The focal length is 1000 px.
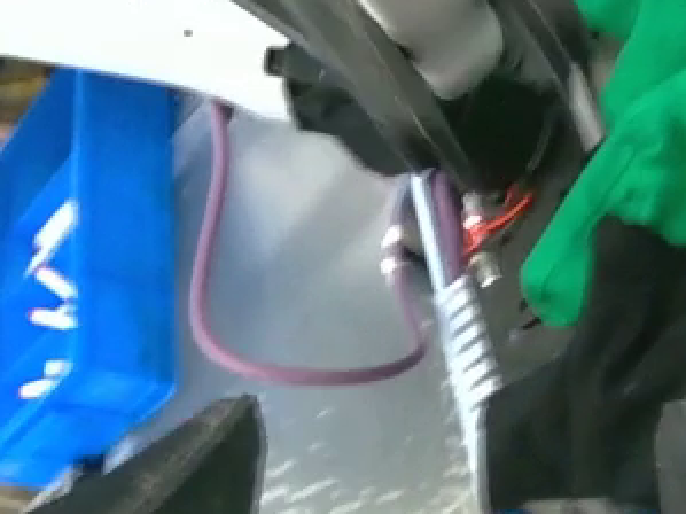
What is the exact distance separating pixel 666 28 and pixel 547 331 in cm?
14.8

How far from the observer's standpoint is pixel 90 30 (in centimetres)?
43.2

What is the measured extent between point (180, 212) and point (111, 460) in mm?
203

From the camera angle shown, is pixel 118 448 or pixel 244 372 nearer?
pixel 244 372

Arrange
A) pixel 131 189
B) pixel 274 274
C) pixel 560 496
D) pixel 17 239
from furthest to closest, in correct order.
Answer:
pixel 17 239 → pixel 131 189 → pixel 274 274 → pixel 560 496

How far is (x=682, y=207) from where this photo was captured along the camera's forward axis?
0.378m

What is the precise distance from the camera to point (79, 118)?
0.821m

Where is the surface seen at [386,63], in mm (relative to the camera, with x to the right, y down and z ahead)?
(5, -22, 115)

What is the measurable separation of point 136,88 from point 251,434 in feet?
2.483

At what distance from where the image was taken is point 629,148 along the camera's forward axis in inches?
15.72

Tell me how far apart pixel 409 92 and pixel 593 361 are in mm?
244

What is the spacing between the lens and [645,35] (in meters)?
0.401

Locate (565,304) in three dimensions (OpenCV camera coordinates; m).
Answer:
(0.100, 0.021, 0.434)

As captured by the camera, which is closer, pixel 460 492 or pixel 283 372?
pixel 460 492

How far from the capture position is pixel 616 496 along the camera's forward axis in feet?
1.152

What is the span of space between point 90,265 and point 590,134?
0.413 m

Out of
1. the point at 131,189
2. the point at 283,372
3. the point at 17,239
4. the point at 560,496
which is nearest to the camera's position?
the point at 560,496

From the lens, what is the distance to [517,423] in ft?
1.249

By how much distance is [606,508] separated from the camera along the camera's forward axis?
0.370m

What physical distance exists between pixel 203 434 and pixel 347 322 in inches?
18.29

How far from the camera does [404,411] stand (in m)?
0.532

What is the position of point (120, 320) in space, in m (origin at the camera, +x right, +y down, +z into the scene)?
(-0.157, 0.046, 0.741)

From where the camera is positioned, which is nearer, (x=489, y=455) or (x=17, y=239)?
(x=489, y=455)
